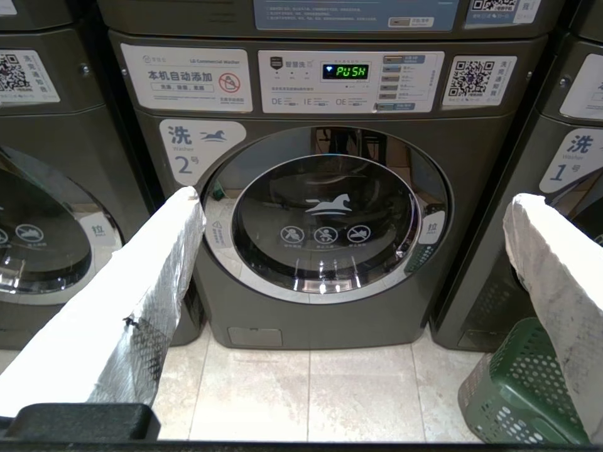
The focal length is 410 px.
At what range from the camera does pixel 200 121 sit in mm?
695

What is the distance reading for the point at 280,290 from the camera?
3.406 ft

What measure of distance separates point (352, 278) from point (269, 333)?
0.339 m

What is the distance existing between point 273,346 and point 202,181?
2.185 feet

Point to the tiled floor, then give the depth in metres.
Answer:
(304, 388), 1.221 metres

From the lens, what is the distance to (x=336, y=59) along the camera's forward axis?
611 millimetres

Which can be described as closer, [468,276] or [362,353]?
[468,276]

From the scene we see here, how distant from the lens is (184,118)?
0.693 metres

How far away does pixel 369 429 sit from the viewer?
113.8 cm

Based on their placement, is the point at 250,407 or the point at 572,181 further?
the point at 250,407

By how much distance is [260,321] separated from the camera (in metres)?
1.167

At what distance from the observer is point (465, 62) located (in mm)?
622

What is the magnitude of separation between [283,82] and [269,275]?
508mm

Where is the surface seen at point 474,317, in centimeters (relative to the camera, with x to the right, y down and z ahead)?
(48.8, 25.7, 114.2)

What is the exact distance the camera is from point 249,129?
0.705 metres

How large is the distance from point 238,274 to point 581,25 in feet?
2.645

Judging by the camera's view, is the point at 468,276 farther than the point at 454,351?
No

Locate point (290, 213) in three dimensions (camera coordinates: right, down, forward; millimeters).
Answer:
(-21, -26, 875)
